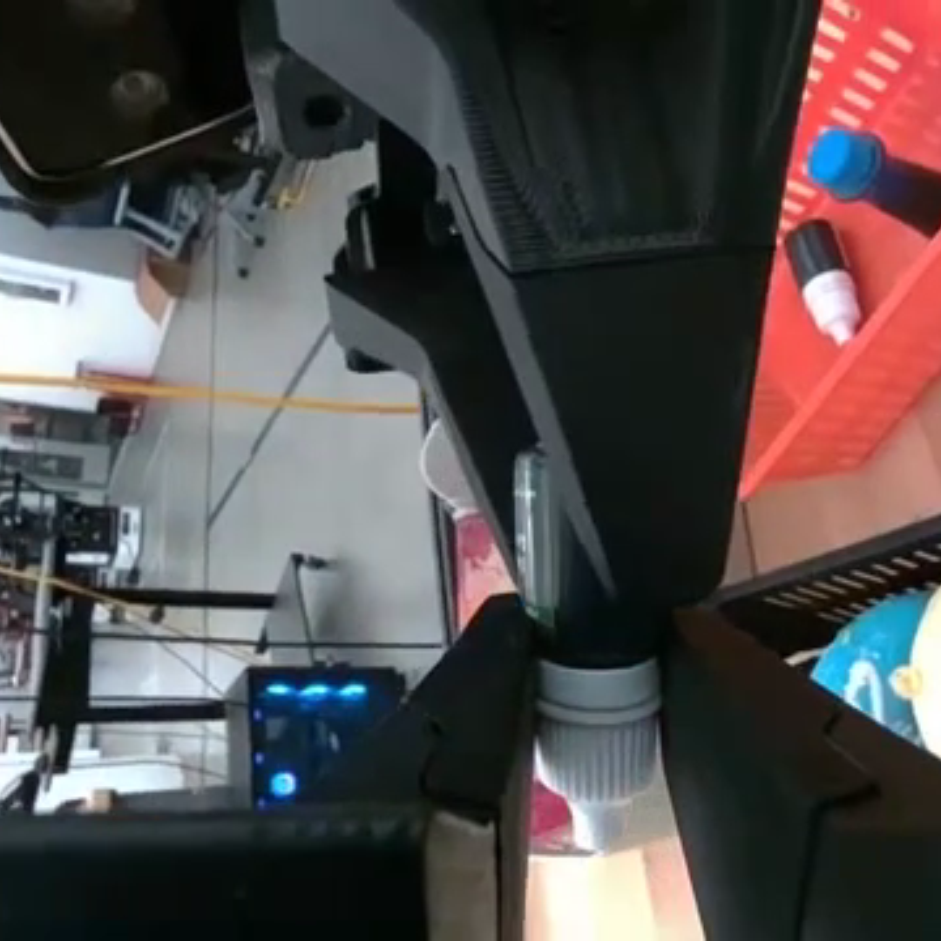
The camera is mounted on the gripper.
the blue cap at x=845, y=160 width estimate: 2 centimeters
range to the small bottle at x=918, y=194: 25 centimeters
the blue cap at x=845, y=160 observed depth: 24 centimeters
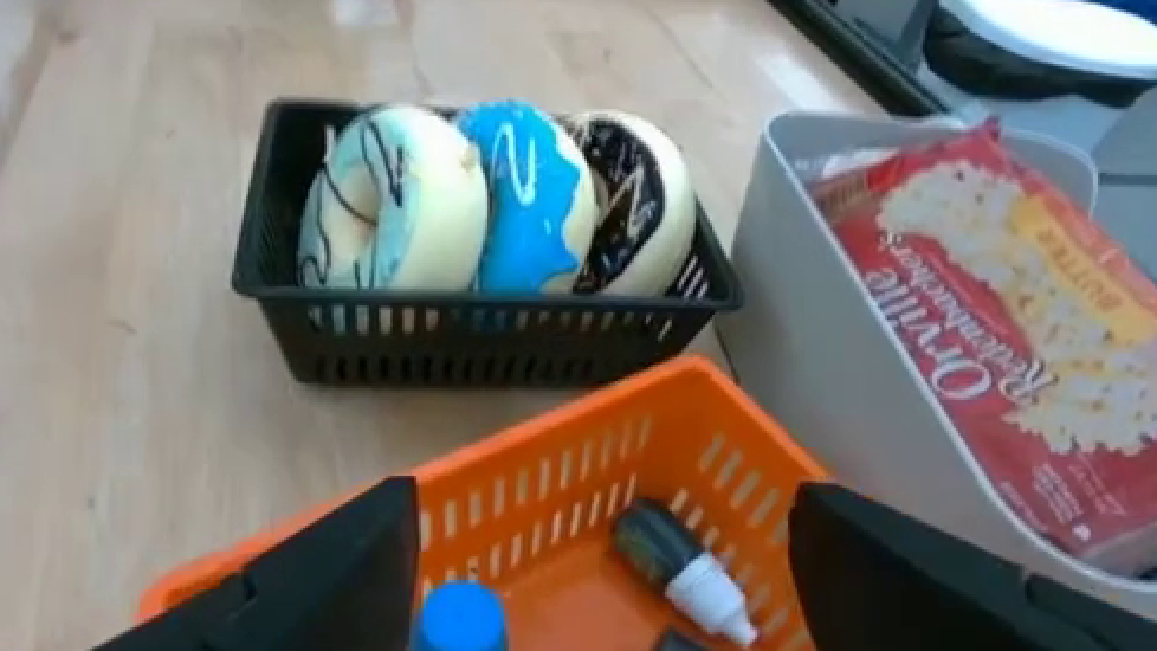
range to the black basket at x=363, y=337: 23 centimeters
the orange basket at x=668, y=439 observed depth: 21 centimeters
